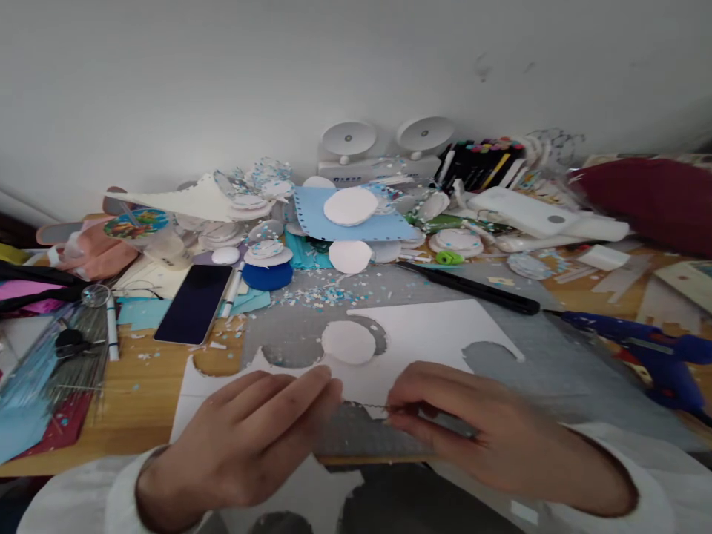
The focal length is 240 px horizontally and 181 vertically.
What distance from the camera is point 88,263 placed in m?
0.290

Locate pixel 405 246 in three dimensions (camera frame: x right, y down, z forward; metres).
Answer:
(0.081, -0.048, 0.449)

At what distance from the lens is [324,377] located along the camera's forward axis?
14.8cm

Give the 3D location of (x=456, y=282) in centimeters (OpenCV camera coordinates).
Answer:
(14.4, 3.1, 40.5)

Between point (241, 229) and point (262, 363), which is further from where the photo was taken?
point (241, 229)

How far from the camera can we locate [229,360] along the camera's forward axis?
272 millimetres

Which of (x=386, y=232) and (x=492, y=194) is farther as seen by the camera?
(x=492, y=194)

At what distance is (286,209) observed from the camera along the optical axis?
1.368 ft

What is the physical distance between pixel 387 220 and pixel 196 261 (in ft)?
1.113

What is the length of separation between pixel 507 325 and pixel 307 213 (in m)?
0.351

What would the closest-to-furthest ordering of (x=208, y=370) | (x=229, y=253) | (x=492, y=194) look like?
(x=208, y=370) → (x=229, y=253) → (x=492, y=194)

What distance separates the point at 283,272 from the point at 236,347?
164 mm

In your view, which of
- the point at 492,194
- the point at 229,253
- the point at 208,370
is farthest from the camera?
the point at 492,194

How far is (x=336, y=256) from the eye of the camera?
38.4 cm

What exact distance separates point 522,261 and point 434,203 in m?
0.180

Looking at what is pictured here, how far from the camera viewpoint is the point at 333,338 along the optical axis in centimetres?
29.8

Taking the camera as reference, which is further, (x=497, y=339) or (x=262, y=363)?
(x=497, y=339)

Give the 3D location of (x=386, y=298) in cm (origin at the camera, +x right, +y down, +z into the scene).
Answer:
(4.1, 6.3, 37.7)

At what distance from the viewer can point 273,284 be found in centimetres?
36.0

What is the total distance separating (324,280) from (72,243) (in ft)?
1.575

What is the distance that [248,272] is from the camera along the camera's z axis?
0.357 metres

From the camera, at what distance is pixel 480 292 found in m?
0.398

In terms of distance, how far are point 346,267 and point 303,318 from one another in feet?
0.414
